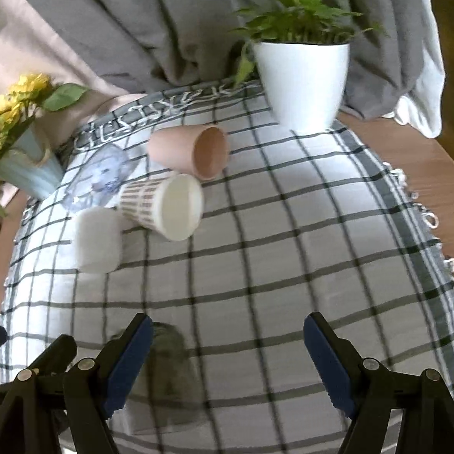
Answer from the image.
1. Along its longest axis, how long is the white cup in centimeters? Format: JSON
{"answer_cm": 9}
2. Measure how far the white planter at 302,77 and the cloth at 308,225 are from each other. Give it in centimeters. Format: JSON
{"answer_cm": 20}
